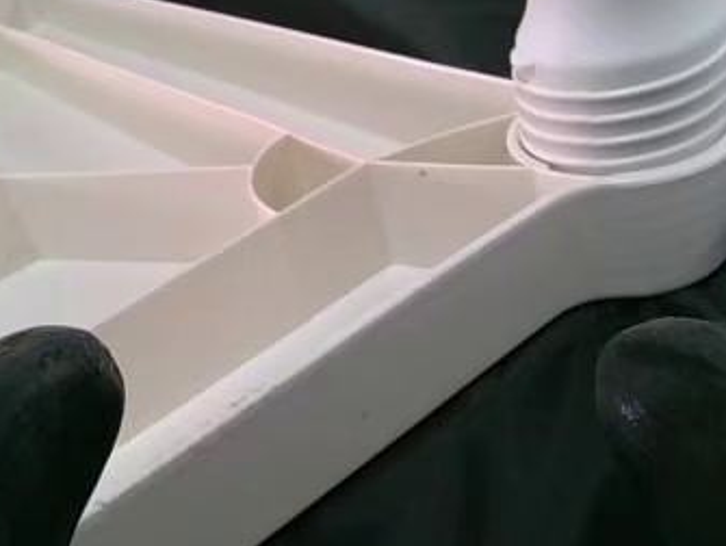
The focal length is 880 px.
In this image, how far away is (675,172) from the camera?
0.663 ft

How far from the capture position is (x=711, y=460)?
81mm

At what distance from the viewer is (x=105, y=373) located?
3.59 inches

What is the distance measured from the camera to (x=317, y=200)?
21.2 centimetres

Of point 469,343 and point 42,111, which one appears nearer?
point 469,343

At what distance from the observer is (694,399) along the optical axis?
8.6 centimetres

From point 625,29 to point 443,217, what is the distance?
0.059 m

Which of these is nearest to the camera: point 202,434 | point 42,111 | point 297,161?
point 202,434

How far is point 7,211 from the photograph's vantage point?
25.8cm

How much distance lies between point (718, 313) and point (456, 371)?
0.064 m

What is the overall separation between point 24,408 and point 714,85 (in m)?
0.175

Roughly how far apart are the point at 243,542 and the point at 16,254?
0.136 m

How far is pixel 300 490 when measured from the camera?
6.93 inches

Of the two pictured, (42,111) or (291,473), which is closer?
(291,473)

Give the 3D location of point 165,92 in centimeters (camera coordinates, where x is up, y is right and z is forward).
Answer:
(6.3, -6.9, 29.8)

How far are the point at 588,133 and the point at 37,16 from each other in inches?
15.24

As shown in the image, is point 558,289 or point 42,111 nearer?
point 558,289

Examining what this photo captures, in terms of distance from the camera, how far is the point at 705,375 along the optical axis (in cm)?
8.7

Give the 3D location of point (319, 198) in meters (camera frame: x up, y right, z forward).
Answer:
(0.018, -0.011, 0.212)

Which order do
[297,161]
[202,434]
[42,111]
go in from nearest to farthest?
[202,434]
[297,161]
[42,111]

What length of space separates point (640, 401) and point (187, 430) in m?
0.090

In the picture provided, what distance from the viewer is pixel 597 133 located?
0.657 feet

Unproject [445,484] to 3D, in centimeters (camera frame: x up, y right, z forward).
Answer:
(-4.3, 1.7, 18.0)
